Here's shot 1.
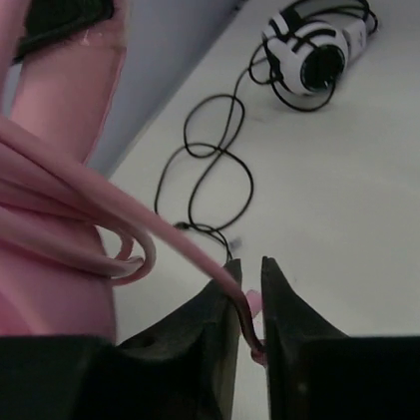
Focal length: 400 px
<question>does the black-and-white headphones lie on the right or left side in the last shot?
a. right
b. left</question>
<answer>a</answer>
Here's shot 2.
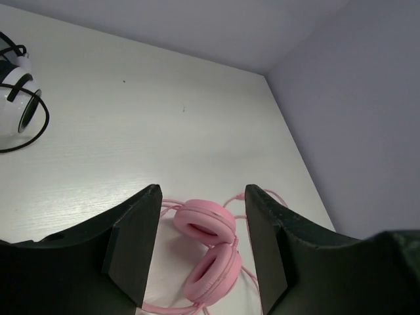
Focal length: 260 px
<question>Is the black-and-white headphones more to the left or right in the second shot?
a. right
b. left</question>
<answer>b</answer>
